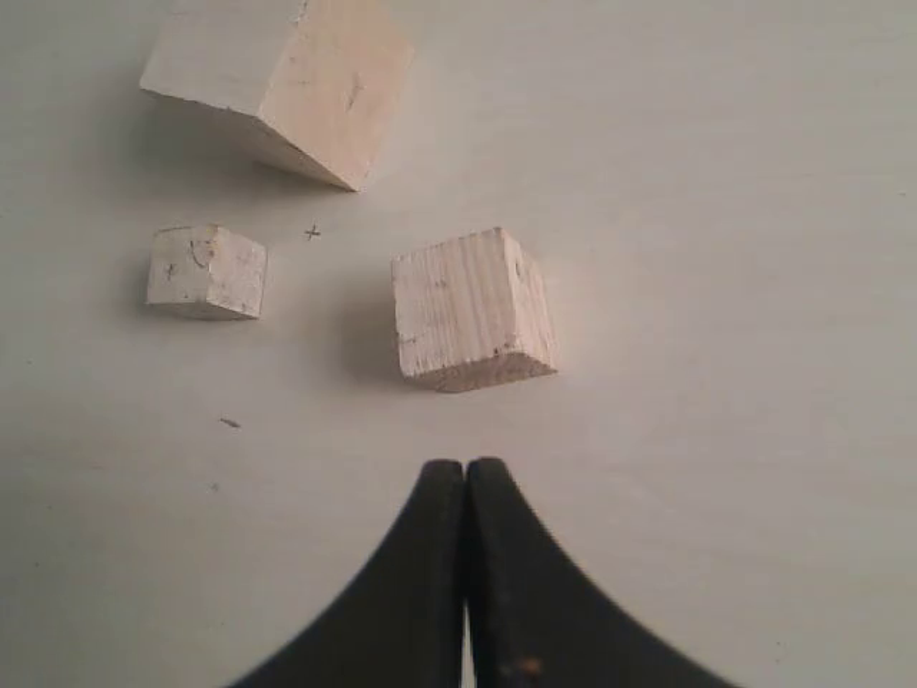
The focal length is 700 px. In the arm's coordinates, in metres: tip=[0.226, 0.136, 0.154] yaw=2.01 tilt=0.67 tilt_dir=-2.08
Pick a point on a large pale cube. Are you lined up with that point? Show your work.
Large pale cube: at (473, 321)
Going straight down, the gripper lands at: (637, 478)
Gap right in the picture ≈ -0.052 m
Gap up in the picture ≈ 0.058 m
Picture right, in the arm's axes = (cos(yaw), sin(yaw)) = (cos(2.01), sin(2.01)) = (-0.425, 0.905)
Picture up, in the arm's axes = (-sin(yaw), cos(yaw)) = (-0.905, -0.425)
Move = gap right * picture right + gap up * picture up = -0.052 * (-0.425, 0.905) + 0.058 * (-0.905, -0.425) = (-0.030, -0.072) m
New position = tip + move = (0.226, 0.136) + (-0.030, -0.072) = (0.196, 0.064) m
Length of the move = sqrt((-0.030)^2 + (-0.072)^2) = 0.078 m
Lined up (within 0.02 m)? 0.078 >= 0.02, so no
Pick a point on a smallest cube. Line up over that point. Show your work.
Smallest cube: at (208, 271)
Going straight down, the gripper lands at: (637, 478)
Gap right in the picture ≈ -0.197 m
Gap up in the picture ≈ 0.093 m
Picture right, in the arm's axes = (cos(yaw), sin(yaw)) = (cos(2.01), sin(2.01)) = (-0.425, 0.905)
Picture up, in the arm's axes = (-sin(yaw), cos(yaw)) = (-0.905, -0.425)
Move = gap right * picture right + gap up * picture up = -0.197 * (-0.425, 0.905) + 0.093 * (-0.905, -0.425) = (0.000, -0.218) m
New position = tip + move = (0.226, 0.136) + (0.000, -0.218) = (0.226, -0.082) m
Length of the move = sqrt(0.000^2 + (-0.218)^2) = 0.218 m
Already lined up (within 0.02 m)? 0.218 >= 0.02, so no
